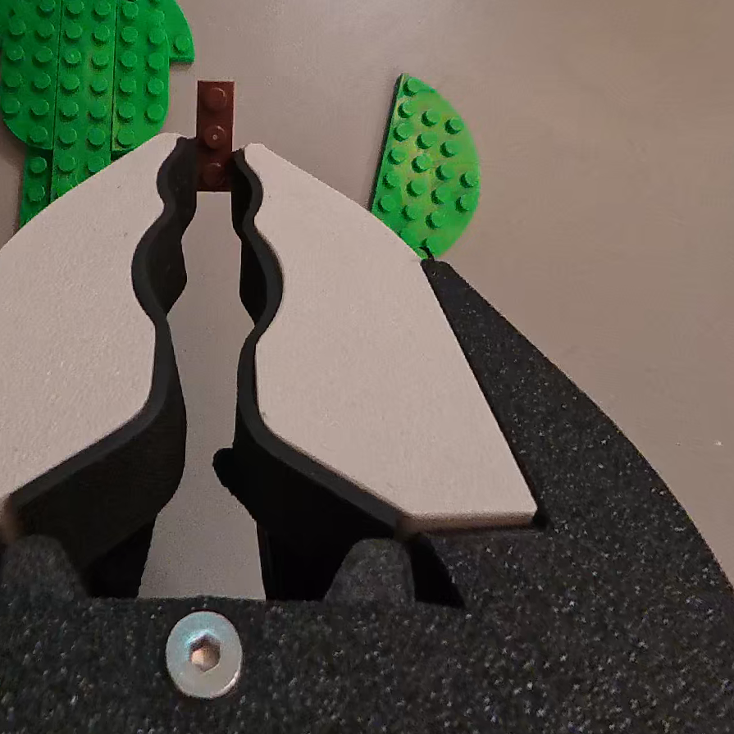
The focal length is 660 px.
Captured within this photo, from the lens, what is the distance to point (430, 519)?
0.071 m

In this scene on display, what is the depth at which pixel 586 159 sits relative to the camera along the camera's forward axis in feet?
0.750

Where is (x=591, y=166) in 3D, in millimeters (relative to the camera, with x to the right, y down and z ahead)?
(72, -68, 229)

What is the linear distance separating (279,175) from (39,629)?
0.077m

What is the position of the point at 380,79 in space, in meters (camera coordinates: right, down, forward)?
(0.006, -0.092, 0.203)

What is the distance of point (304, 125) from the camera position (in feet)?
0.637

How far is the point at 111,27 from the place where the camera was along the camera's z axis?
166 mm

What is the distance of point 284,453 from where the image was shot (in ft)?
0.238

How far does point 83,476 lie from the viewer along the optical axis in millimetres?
66

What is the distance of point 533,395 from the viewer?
84 mm

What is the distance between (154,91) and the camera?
0.558 feet

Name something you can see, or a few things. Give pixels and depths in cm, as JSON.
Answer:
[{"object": "green half-round plate", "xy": [430, 166], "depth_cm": 20.5}, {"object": "small brown plate", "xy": [214, 128], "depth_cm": 12.8}]

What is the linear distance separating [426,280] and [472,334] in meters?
0.010
